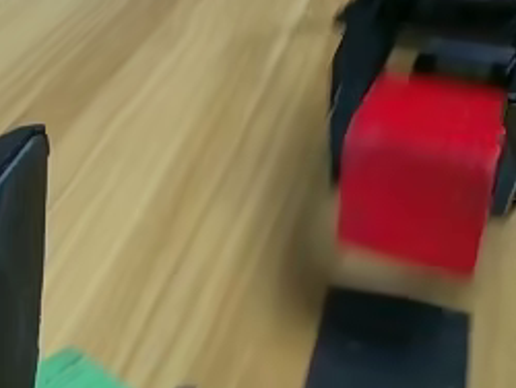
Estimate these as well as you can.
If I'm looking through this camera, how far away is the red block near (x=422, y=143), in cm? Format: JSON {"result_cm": 22.1}
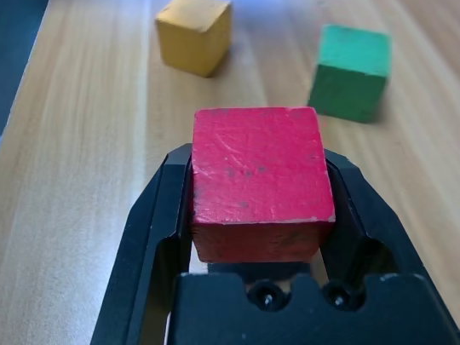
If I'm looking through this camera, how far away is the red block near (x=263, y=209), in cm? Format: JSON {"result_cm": 9.7}
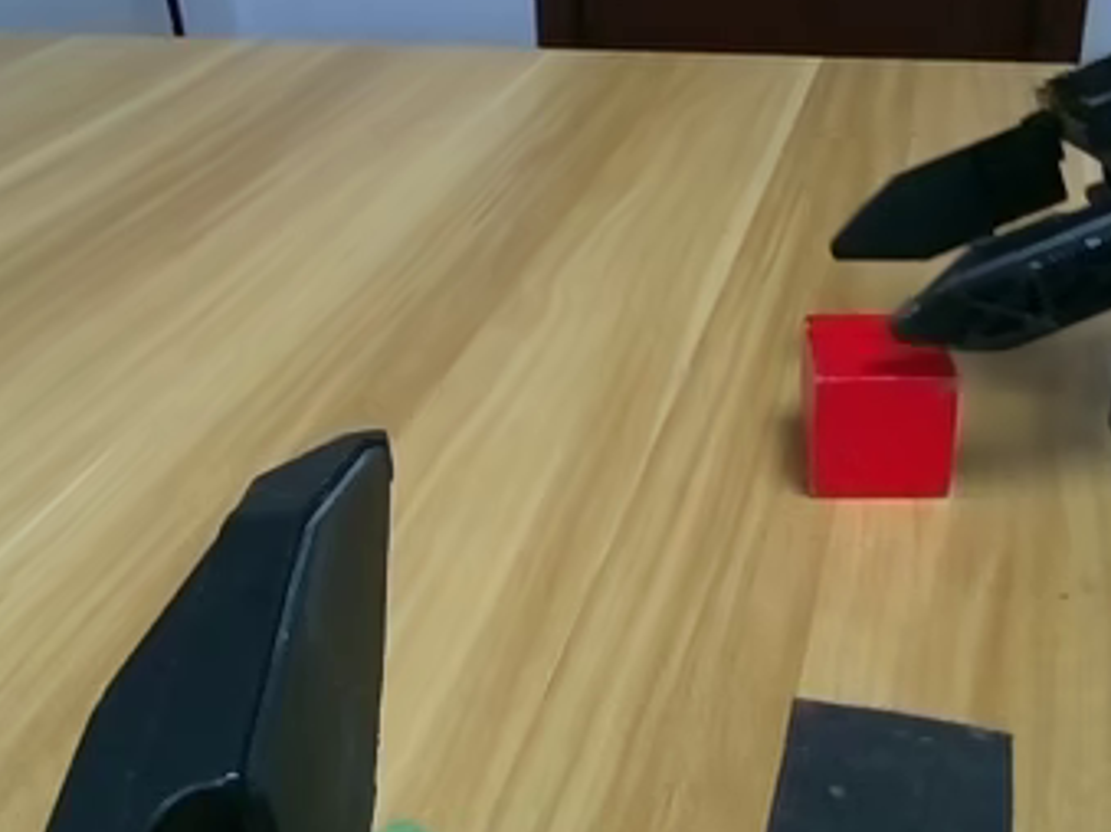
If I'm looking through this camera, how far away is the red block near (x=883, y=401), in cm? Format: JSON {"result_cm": 35.4}
